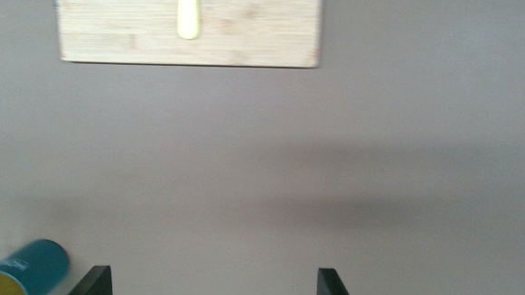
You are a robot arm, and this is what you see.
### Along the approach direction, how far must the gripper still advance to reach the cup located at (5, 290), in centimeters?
26.2 centimeters

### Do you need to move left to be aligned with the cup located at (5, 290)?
yes

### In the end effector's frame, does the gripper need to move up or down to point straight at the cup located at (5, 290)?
down

